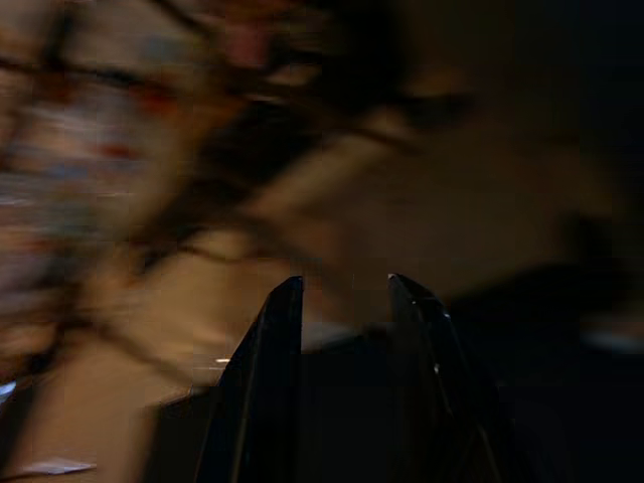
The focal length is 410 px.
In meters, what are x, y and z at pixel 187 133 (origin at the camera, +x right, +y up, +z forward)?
(-0.283, 0.220, 0.840)

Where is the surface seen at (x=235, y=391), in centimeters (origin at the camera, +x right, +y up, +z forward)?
(-1.5, -2.5, 6.9)

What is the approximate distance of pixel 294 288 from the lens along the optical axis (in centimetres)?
9.3

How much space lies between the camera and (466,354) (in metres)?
0.076

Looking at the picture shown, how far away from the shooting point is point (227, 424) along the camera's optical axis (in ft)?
0.208

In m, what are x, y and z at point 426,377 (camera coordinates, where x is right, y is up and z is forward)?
(0.018, -0.025, 0.074)

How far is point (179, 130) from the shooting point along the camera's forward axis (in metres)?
0.847

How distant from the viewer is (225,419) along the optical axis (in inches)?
2.53

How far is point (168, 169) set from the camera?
85.8cm

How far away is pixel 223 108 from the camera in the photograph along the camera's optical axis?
2.668 feet

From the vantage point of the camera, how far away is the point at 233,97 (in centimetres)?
80.9

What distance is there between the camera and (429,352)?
7.5cm

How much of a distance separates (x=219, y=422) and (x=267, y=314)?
0.025 m
